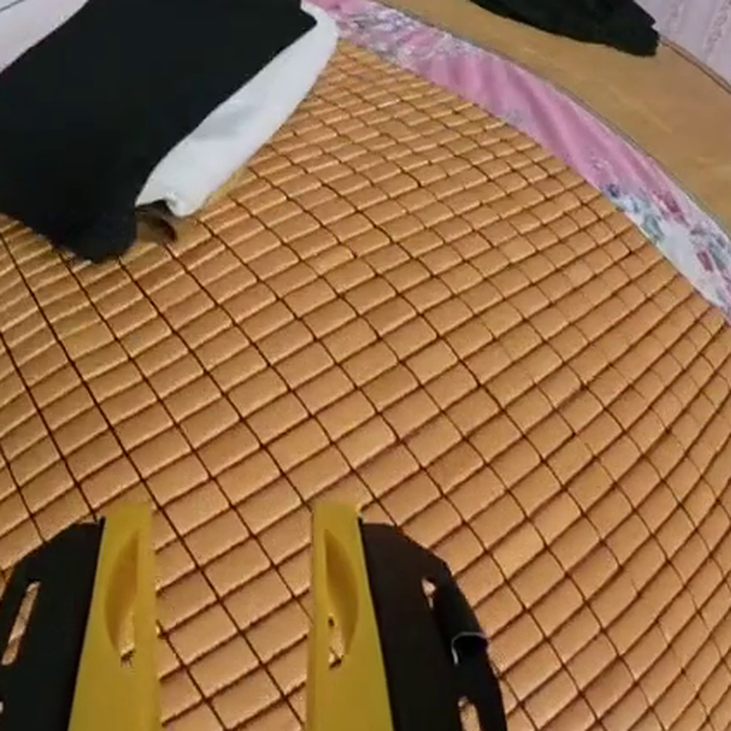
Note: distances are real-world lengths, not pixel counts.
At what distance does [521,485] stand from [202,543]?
0.742 feet

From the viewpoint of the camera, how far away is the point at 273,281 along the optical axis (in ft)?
1.29

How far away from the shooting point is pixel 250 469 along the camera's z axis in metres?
0.31

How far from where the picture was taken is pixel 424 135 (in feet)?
1.83

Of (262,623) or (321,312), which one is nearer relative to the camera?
(262,623)

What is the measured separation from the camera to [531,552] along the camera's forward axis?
31.4 centimetres

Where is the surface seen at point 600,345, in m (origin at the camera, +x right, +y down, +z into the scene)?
(0.210, -0.027, 0.424)

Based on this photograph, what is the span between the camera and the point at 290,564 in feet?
0.91

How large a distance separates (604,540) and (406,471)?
0.527ft

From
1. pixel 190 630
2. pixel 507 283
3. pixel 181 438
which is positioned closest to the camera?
pixel 190 630

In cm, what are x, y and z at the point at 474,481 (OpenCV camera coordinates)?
(7.8, 7.7, 33.3)

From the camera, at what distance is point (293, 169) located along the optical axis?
0.48 meters

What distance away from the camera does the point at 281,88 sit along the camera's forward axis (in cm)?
40.3

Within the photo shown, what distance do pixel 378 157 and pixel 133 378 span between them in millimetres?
347

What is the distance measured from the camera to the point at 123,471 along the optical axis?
0.29 metres

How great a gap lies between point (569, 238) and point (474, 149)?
153 millimetres

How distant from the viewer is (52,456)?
28.4 cm

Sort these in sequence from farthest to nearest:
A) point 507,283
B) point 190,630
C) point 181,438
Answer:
1. point 507,283
2. point 181,438
3. point 190,630

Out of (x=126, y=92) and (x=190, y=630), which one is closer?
(x=190, y=630)

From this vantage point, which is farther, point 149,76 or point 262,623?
point 149,76

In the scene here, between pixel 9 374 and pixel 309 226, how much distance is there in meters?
0.28

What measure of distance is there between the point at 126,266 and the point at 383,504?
290 millimetres

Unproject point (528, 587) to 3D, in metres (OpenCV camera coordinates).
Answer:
(0.118, 0.140, 0.302)
